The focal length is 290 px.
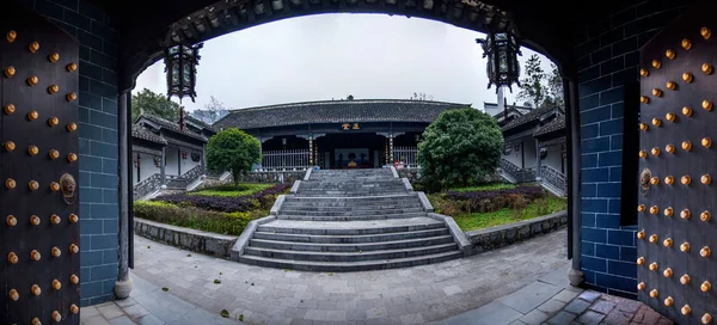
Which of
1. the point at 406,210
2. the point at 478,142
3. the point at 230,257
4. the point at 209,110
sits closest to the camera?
the point at 230,257

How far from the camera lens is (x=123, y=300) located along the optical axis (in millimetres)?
3246

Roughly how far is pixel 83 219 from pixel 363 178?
12.0 m

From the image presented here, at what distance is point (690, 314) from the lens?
1.94m

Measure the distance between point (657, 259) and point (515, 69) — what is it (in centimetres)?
243

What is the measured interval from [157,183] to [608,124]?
17.6 metres

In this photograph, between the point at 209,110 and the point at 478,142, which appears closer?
the point at 478,142

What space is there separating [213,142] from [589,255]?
50.6 feet

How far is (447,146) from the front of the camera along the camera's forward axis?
12.3m

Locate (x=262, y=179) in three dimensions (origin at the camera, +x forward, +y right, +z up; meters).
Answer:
(17.52, -5.86, -1.06)

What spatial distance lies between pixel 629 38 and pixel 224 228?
759cm

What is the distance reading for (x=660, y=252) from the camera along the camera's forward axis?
2139 mm

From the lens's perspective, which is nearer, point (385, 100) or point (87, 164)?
point (87, 164)

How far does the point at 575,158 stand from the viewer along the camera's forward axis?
3.33 meters

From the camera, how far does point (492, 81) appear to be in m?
3.74

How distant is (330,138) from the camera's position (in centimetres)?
2302

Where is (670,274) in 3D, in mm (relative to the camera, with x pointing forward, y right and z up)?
(2035, 2211, -791)

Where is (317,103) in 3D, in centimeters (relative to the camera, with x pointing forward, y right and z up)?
(2488, -357, 512)

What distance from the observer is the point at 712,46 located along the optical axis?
5.99ft

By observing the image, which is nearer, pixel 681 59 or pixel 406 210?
pixel 681 59

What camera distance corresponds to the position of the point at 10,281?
1.88 meters

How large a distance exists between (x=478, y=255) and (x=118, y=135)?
6182 mm

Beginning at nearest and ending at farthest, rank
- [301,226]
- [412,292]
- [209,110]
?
[412,292] < [301,226] < [209,110]
